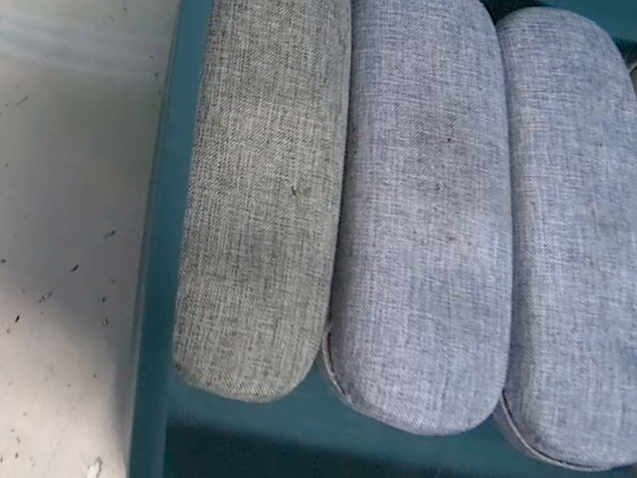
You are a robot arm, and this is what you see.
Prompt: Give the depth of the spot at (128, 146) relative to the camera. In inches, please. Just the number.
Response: 8.5

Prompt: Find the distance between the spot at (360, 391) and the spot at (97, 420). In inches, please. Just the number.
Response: 3.4

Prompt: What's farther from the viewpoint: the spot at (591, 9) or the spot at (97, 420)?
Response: spot at (591, 9)

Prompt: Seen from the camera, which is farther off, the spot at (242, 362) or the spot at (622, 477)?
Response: spot at (622, 477)

